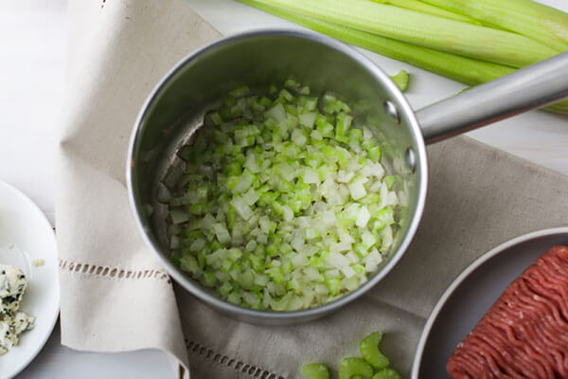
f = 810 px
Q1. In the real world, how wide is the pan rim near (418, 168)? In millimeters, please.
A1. 162 millimeters

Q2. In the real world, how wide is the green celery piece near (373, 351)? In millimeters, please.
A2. 11 millimeters

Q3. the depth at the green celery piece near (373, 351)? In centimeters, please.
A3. 50.1 centimeters

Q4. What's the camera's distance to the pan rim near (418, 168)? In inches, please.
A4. 17.8 inches

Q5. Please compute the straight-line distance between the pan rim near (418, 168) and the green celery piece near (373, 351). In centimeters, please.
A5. 12.4 centimeters

